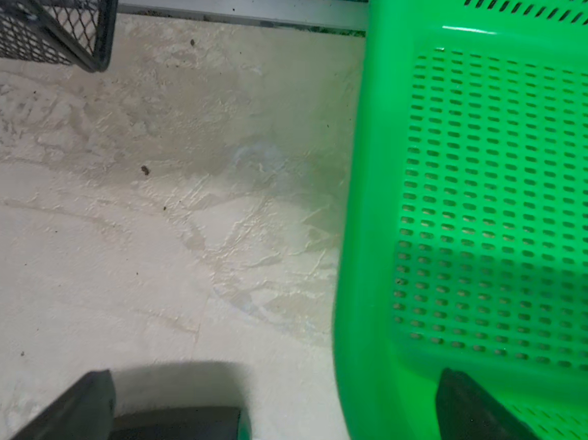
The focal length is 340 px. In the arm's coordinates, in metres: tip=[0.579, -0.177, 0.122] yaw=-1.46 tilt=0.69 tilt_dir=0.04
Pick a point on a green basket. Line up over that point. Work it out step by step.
Green basket: pixel (573, 67)
Spot straight below the gripper: (267, 332)
Error right in the picture ≈ 0.188 m
Error up in the picture ≈ 0.144 m
Picture right, in the arm's axes = (cos(yaw), sin(yaw)) = (cos(-1.46), sin(-1.46)) = (0.111, -0.994)
Picture up, in the arm's axes = (-sin(yaw), cos(yaw)) = (0.994, 0.111)
Move = error right × picture right + error up × picture up = 0.188 × (0.111, -0.994) + 0.144 × (0.994, 0.111) = (0.164, -0.171) m
New position = tip + move = (0.579, -0.177) + (0.164, -0.171) = (0.743, -0.348) m
Length of the move = √(0.164² + (-0.171)²) = 0.237 m
Already lined up (within 0.02 m)? 0.237 ≥ 0.02, so no
